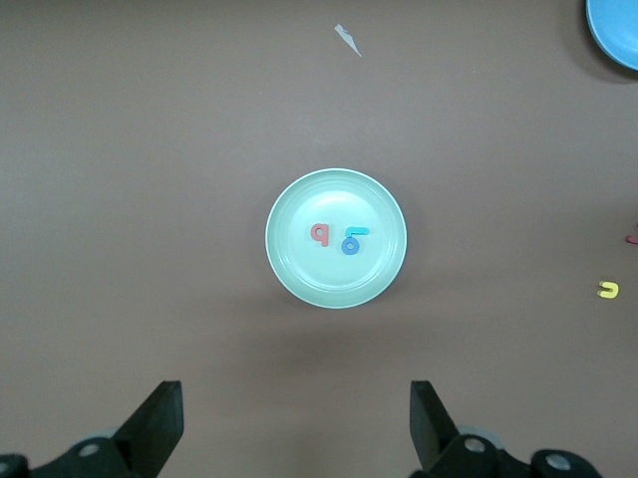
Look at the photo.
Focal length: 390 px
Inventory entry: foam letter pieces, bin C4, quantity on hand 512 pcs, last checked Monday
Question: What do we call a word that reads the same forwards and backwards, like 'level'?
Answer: It's called a palindrome.

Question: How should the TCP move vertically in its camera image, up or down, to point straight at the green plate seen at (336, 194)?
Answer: up

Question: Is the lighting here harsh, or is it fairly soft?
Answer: The lighting is fairly soft, with only faint, blurry shadows.

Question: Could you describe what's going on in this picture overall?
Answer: A camera looks down on a plain greyish-brown surface with a mint-green plate holding a few small colourful letter-like shapes. Two dark gripper fingers reach in from the bottom, and part of a blue dish shows at the top right. A yellow piece, a bit of something red and a small pale scrap lie elsewhere on the surface.

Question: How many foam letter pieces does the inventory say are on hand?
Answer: 512 pcs

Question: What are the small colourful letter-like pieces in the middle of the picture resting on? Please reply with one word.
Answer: Plate

